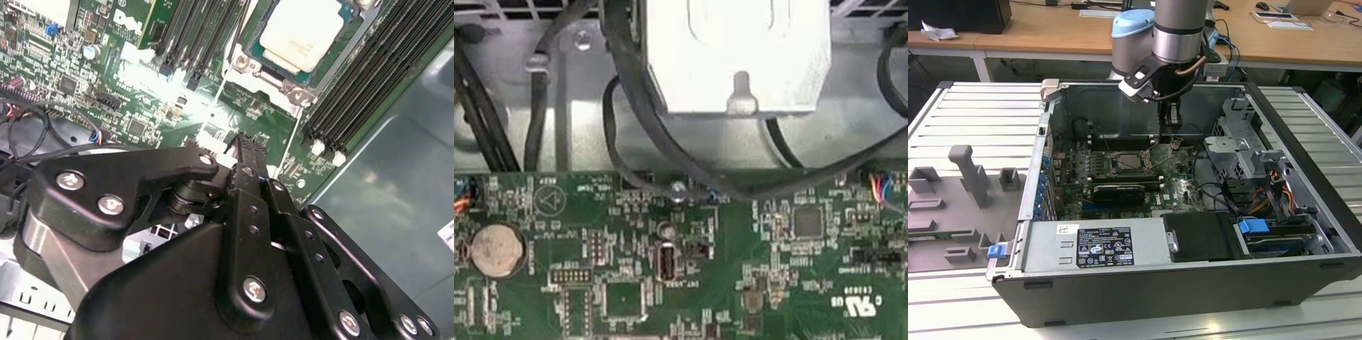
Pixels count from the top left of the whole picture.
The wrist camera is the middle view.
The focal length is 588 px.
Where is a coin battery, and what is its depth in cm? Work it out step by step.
Position in the image: (496, 251)
Edges: (478, 231), (516, 269)
Apparent size = sqrt((516 - 478)^2 + (269 - 231)^2) = 54 px
True size: about 2.0 cm
Depth = focal length * true size / apparent size = 588 * 2.0 / 54 = 21.8 cm
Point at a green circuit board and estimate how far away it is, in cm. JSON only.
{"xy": [601, 276], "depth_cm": 23.0}
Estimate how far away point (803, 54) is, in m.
0.152
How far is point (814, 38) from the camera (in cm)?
15.2
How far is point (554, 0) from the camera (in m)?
0.217
